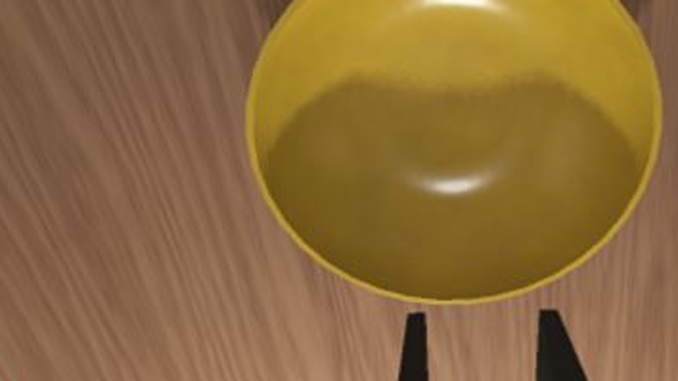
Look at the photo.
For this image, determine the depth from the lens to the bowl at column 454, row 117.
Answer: about 280 mm
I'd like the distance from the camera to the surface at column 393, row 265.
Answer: about 293 mm
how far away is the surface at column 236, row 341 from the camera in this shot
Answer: about 388 mm
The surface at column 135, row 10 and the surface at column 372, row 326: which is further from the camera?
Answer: the surface at column 372, row 326
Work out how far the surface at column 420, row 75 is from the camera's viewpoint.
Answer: about 271 mm
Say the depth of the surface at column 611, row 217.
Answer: about 248 mm
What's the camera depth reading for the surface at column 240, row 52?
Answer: about 283 mm
